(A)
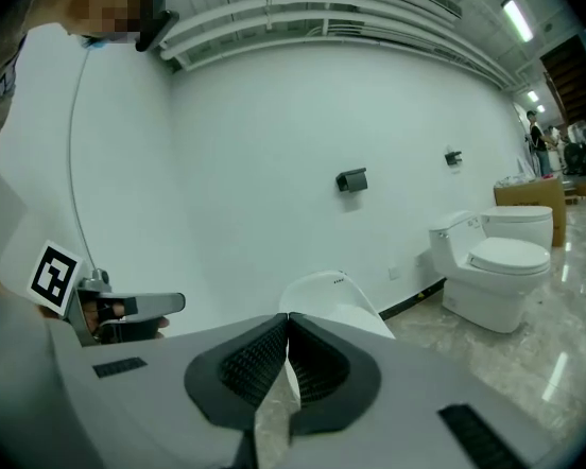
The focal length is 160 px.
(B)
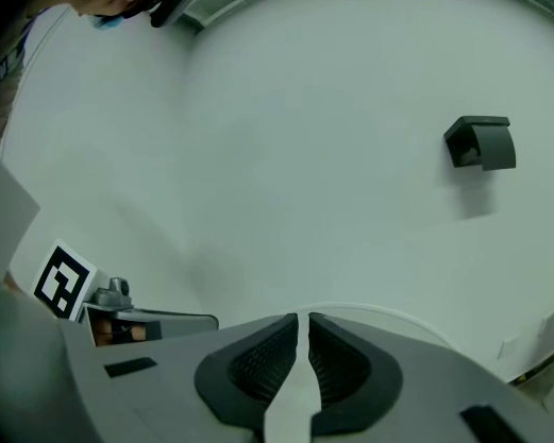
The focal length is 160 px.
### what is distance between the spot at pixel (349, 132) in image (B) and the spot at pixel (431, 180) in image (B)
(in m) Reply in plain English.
~0.254 m

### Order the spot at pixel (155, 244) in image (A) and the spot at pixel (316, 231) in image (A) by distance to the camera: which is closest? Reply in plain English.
The spot at pixel (155, 244) in image (A), it seems.

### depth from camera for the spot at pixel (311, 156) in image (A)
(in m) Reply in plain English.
The camera is 0.973 m from the spot at pixel (311, 156) in image (A).

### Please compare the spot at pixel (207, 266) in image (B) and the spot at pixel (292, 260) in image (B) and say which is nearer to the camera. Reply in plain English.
It looks like the spot at pixel (292, 260) in image (B) is nearer.

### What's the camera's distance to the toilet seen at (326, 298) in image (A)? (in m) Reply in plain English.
Around 0.701 m.

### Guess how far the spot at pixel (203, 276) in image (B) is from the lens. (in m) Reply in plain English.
The spot at pixel (203, 276) in image (B) sits about 0.669 m away.

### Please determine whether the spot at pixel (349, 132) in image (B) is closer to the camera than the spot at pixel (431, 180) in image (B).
No.

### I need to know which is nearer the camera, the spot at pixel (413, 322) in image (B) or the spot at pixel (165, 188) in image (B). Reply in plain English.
the spot at pixel (413, 322) in image (B)

